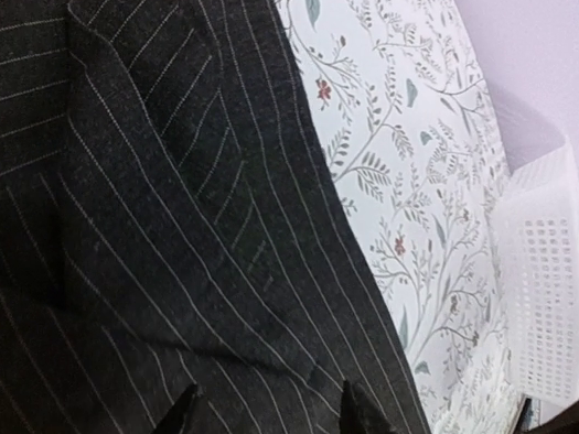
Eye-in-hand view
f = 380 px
- What depth would a depth sensor at the camera report for the spot at pixel column 379, row 62, in inches?
- ~10.3in
- What depth would a depth sensor at the camera report for the spot at pixel column 472, row 286, in inches?
- ~13.3in
- What depth would a depth sensor at the camera report for the spot at pixel column 523, row 61, in inches?
- ~18.3in
